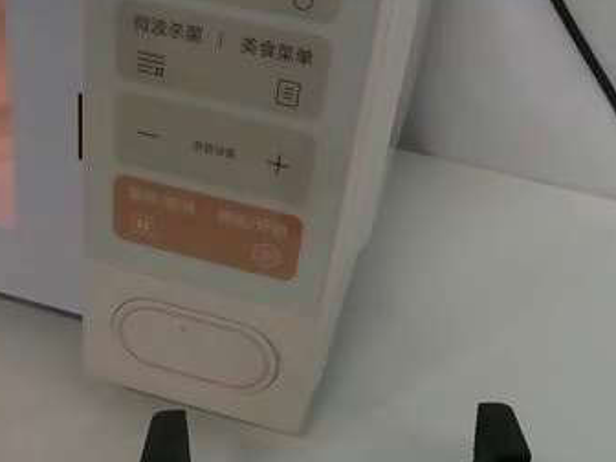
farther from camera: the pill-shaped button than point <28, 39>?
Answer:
Yes.
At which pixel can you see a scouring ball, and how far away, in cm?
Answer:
I don't see a scouring ball.
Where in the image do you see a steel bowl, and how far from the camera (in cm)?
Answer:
I don't see a steel bowl.
